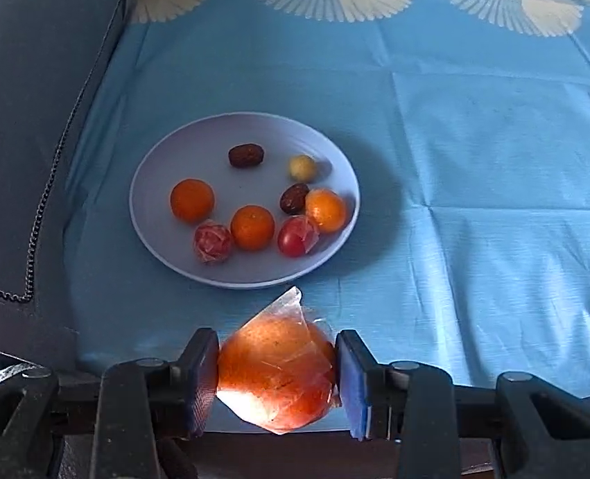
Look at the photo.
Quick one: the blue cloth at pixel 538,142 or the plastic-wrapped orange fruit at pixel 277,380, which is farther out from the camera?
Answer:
The blue cloth
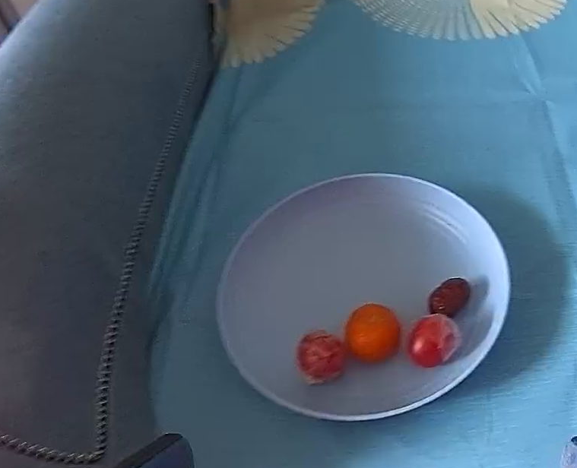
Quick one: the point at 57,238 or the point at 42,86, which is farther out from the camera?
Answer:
The point at 42,86
